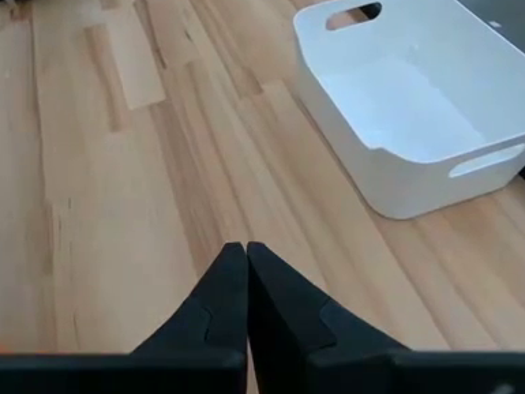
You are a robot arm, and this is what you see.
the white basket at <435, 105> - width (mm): 213
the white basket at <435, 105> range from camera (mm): 411
